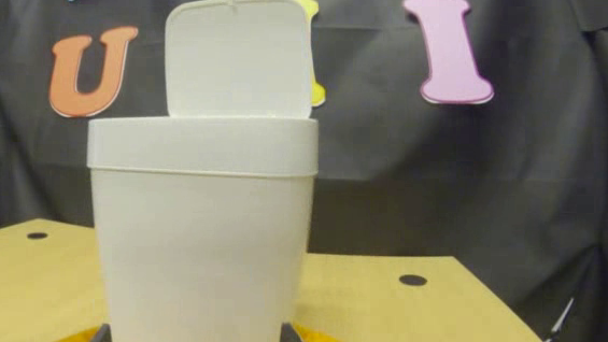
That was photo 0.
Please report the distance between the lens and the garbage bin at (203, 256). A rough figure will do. Roughly 24 cm from the viewpoint.
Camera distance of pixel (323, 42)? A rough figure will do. Around 71 cm.
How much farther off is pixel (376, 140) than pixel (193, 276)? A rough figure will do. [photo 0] Looks like 46 cm.
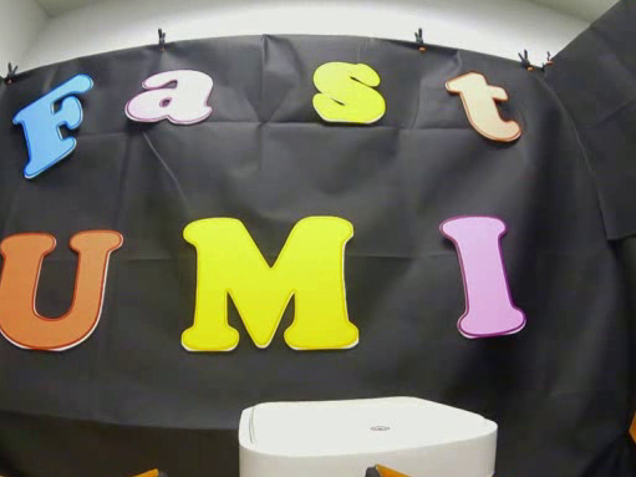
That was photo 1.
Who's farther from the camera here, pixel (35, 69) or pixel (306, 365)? Pixel (35, 69) is the more distant one.
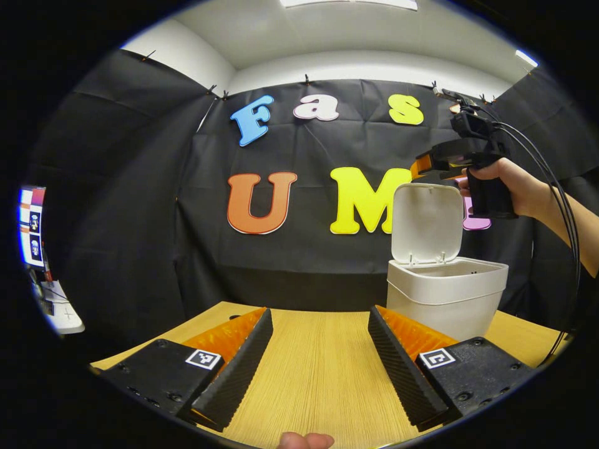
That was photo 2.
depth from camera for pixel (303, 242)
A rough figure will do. It's about 73 cm away.
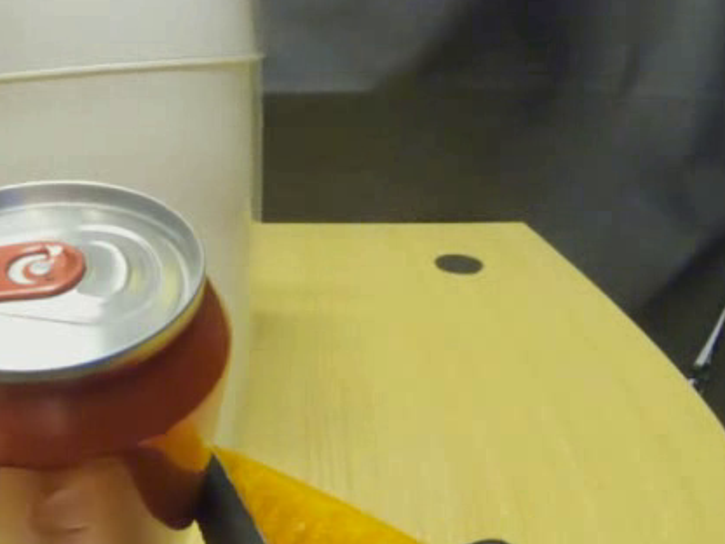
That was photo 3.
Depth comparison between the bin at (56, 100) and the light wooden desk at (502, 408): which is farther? The light wooden desk, I'd say.
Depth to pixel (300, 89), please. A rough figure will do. About 63 cm from the camera.
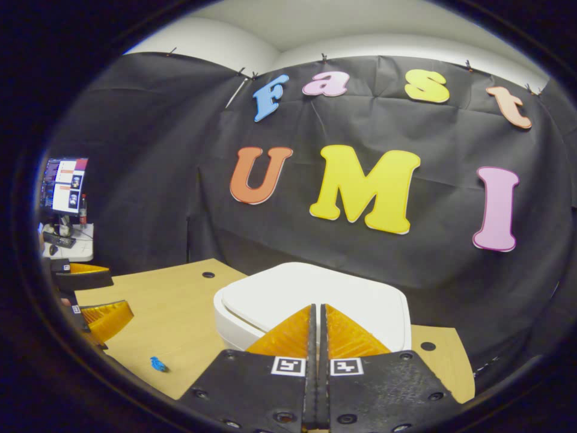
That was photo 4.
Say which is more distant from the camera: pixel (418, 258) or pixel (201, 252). It would be pixel (201, 252).
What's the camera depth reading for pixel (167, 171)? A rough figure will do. Roughly 84 cm from the viewpoint.
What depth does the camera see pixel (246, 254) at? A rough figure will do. 80 cm, roughly.
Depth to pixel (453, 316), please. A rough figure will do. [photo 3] Estimated at 48 cm.
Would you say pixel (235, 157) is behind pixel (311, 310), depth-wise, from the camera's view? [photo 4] Yep.
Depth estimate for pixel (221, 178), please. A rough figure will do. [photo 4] Depth: 90 cm.
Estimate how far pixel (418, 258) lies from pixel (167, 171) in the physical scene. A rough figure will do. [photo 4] Estimated: 116 cm.
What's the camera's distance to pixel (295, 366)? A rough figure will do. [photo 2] The camera is 32 cm from pixel (295, 366).
